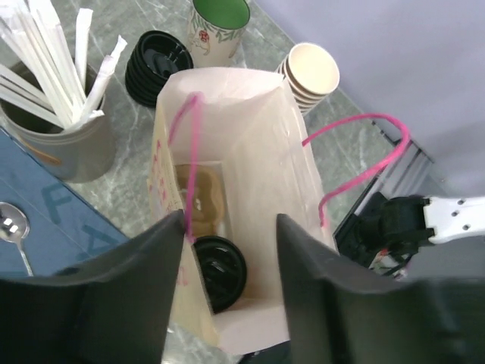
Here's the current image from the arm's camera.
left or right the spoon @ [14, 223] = left
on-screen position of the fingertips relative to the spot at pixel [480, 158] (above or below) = below
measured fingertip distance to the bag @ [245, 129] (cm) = 22.5
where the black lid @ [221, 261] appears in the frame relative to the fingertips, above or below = below
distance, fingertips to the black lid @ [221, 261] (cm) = 21.4
